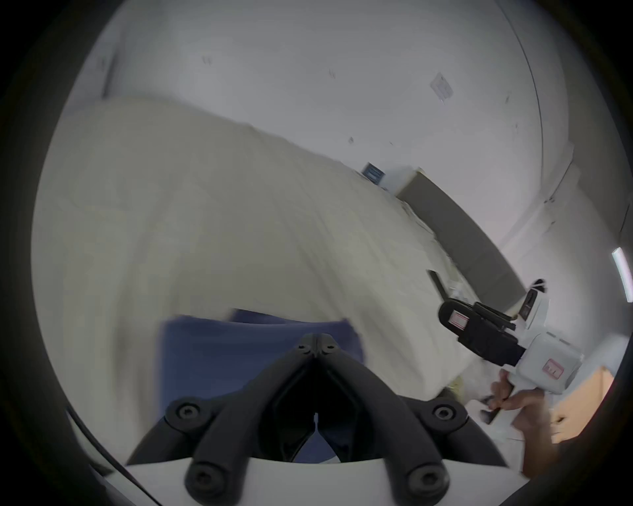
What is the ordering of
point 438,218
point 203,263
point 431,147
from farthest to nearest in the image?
1. point 431,147
2. point 438,218
3. point 203,263

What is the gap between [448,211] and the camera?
3.334 feet

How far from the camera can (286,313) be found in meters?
0.25

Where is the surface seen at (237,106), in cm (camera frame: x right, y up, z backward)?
(-43.4, 80.9, -75.8)

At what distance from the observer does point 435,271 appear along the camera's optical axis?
72.9 centimetres

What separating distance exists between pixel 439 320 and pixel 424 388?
0.655 feet

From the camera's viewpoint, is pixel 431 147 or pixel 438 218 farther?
pixel 431 147

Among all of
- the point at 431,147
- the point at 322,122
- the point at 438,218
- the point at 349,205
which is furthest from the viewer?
the point at 431,147

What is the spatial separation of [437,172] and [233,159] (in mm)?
1665

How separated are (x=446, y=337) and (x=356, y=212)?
0.52 meters

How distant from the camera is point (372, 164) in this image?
1.23 metres

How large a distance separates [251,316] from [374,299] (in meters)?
0.26

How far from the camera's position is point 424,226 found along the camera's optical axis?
1.10 m

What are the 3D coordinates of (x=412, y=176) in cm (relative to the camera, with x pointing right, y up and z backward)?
(80.4, 64.9, -136.4)

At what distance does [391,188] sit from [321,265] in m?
1.35

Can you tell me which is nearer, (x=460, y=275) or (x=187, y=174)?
(x=187, y=174)

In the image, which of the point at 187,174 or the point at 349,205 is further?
the point at 349,205

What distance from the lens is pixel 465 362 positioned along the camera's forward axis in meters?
0.39

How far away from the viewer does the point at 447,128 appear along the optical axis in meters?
1.05

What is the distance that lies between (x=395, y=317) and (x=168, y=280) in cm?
41.1

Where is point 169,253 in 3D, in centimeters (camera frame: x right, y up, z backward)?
(-19.7, 0.0, -20.2)

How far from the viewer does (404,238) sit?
76.2 cm

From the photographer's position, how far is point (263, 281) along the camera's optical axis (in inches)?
10.33
